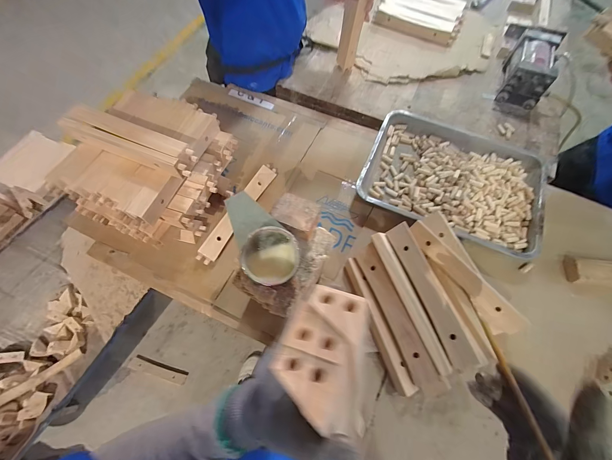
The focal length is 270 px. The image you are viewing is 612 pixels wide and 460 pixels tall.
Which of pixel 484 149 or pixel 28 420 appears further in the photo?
pixel 28 420

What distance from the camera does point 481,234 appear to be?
57.4 cm

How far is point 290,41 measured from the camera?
29.34 inches

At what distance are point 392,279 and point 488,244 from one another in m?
0.247

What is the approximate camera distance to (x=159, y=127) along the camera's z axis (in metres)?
0.539

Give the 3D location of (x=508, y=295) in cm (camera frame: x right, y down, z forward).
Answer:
(41.4, 13.3, 55.1)

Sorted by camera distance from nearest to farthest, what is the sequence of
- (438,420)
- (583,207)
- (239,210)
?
(239,210), (438,420), (583,207)

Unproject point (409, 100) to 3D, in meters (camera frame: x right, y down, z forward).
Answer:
(0.296, -0.368, 0.770)

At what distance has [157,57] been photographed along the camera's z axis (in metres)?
2.015

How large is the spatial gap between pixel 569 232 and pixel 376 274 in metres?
0.578

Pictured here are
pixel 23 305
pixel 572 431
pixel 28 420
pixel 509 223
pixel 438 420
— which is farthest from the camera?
pixel 23 305

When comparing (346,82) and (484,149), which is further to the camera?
(346,82)

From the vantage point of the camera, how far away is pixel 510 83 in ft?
2.386

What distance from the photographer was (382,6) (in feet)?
2.897

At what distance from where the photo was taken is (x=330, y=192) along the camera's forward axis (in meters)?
0.653

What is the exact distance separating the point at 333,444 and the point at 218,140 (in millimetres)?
560

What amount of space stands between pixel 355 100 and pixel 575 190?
676 millimetres

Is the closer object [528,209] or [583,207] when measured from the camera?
[528,209]

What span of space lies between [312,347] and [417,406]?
41.4 centimetres

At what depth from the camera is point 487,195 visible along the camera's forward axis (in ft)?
2.007

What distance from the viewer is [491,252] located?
57.5 centimetres

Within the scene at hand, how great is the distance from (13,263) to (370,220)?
137.6 cm

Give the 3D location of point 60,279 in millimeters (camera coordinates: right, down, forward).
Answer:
(-1049, 212, 1155)
